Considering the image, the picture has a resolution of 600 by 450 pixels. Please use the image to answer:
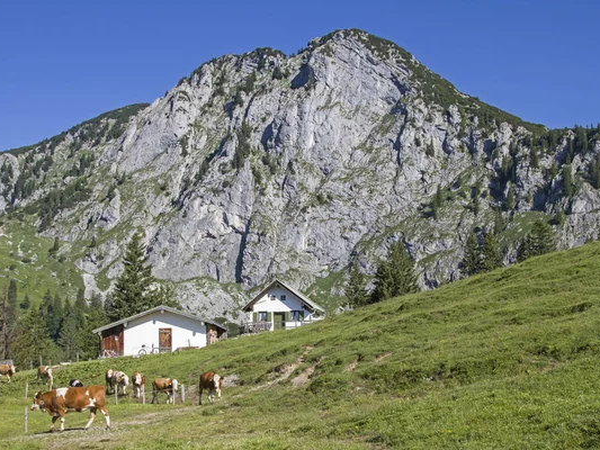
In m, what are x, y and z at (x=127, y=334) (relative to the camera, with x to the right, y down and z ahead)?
(-20.75, 13.23, 73.35)

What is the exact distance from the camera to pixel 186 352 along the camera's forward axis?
6234 cm

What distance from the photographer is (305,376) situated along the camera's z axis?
39017mm

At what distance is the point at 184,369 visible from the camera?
171 ft

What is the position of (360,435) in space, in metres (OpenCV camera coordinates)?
(2.08, 7.24, 21.07)

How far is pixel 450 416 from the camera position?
20.8 m

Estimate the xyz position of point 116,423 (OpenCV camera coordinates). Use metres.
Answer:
(-9.19, 9.96, 30.50)

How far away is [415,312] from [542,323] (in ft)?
54.5

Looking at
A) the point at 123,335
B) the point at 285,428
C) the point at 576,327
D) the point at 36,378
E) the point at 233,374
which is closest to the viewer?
the point at 285,428

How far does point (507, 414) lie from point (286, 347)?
104ft

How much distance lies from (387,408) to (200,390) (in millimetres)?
18118

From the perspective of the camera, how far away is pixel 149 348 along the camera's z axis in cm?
7285

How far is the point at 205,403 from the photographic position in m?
38.3

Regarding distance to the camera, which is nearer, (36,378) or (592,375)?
(592,375)

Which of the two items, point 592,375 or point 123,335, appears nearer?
point 592,375

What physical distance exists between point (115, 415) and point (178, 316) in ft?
133

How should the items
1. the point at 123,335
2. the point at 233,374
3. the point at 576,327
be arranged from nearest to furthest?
the point at 576,327 < the point at 233,374 < the point at 123,335

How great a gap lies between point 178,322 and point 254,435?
53.2 metres

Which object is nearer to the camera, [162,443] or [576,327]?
[162,443]

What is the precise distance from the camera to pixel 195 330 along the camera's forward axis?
7522 cm

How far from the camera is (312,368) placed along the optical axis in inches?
1576

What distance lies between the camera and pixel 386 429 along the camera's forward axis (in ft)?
68.6

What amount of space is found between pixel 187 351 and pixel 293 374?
26513mm
